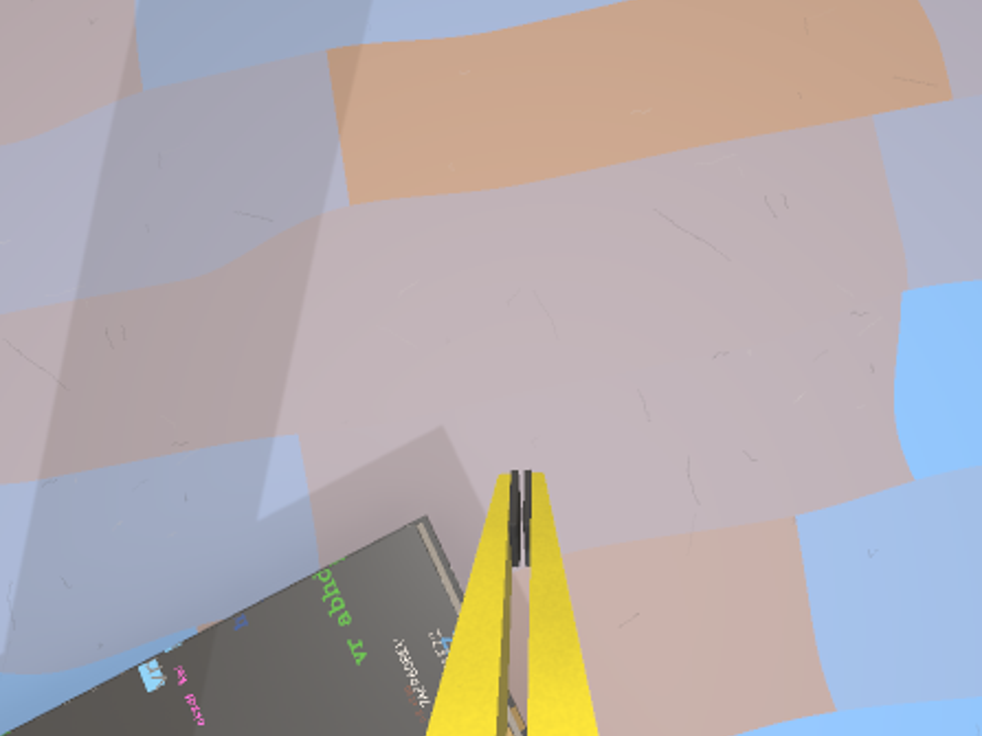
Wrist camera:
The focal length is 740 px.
To center on point 218,242, the arm must translate left.
The Euclidean distance from the gripper fingertips to point 831,655 is 13.5 cm.
The gripper's remaining advance to be level with point 218,242 is 11.8 cm.
